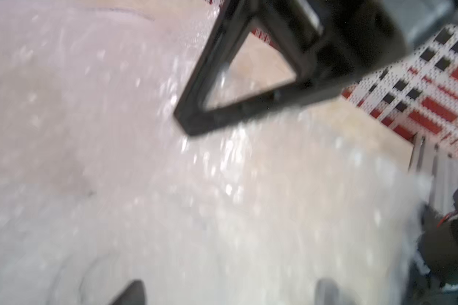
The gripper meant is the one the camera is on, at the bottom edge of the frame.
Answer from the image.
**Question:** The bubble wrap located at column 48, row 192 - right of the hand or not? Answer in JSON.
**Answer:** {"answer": false}

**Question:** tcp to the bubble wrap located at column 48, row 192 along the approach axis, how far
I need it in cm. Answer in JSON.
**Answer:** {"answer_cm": 14.5}

